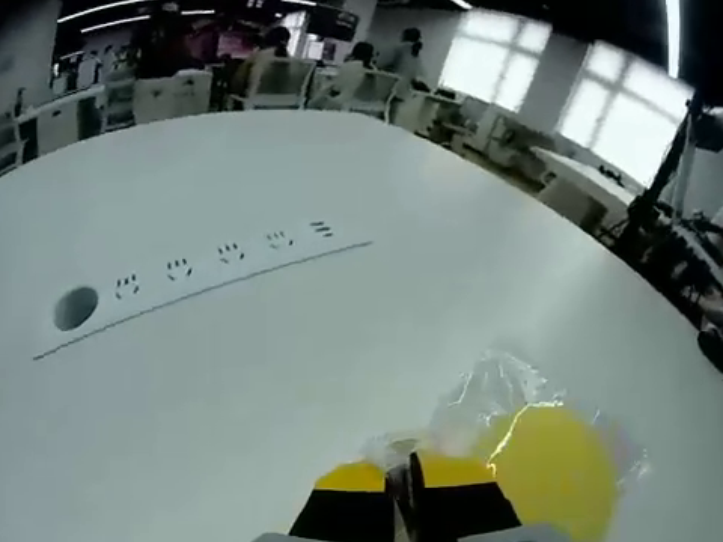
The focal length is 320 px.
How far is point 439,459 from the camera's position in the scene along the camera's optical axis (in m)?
0.08

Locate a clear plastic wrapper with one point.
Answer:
(493, 390)

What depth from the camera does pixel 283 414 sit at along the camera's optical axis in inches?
5.44

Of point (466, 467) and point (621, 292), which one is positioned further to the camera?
point (621, 292)

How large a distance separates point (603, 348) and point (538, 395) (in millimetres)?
119

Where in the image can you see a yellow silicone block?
(558,470)

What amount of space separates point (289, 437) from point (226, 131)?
546 mm

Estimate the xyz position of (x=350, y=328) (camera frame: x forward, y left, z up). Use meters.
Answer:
(0.191, 0.007, -0.035)

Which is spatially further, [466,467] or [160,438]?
[160,438]

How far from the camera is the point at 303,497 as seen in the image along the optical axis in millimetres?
107

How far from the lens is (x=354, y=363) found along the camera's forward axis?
171 mm

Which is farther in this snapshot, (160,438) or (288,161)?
(288,161)

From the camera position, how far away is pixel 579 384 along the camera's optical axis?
0.18 meters

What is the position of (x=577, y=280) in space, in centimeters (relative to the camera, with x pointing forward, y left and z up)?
(31.5, -25.3, -0.5)

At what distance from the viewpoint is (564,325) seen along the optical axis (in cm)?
23.7

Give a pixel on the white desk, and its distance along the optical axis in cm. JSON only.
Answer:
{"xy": [214, 398], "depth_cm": 13.6}

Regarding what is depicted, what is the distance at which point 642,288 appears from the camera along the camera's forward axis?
0.37 metres

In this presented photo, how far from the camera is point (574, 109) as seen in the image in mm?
3317

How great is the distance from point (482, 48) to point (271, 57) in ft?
12.57
